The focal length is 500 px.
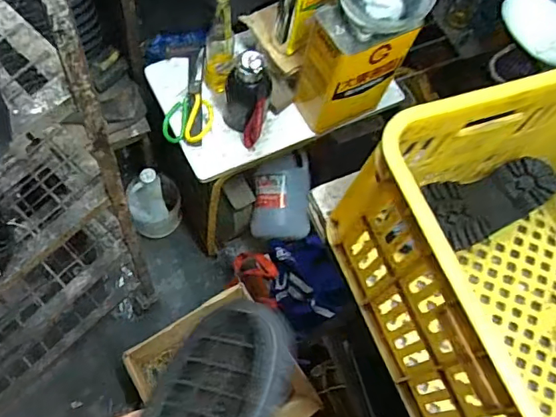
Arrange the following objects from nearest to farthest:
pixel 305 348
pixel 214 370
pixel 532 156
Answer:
1. pixel 214 370
2. pixel 532 156
3. pixel 305 348

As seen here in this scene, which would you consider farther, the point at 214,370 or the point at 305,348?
the point at 305,348

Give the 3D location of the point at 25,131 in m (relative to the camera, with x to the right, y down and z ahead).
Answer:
(-0.256, -0.079, 0.483)

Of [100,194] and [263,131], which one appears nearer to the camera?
[100,194]

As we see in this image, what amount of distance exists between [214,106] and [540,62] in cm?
56.0

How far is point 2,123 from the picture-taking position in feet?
1.490

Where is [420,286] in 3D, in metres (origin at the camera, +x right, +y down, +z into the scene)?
(0.152, 0.089, 0.587)

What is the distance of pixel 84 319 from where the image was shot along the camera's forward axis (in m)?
1.106

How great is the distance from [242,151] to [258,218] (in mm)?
283

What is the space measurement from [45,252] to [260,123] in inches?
19.35

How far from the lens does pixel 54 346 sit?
3.480 feet

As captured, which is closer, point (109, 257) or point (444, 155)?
point (444, 155)

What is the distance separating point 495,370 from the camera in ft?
1.556

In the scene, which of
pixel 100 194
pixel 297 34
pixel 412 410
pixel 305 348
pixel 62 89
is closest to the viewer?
pixel 62 89

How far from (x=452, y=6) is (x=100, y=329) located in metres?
1.212

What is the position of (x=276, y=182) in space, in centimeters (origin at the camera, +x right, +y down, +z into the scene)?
(-1.2, -6.0, 124.4)

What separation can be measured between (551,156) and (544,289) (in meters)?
0.195

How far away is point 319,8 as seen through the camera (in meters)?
0.956

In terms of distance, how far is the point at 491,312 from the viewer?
29.45 inches

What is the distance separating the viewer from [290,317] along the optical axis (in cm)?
115.7

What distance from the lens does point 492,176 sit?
0.811 meters

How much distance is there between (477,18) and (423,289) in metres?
0.980

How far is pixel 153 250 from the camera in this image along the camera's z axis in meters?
1.390
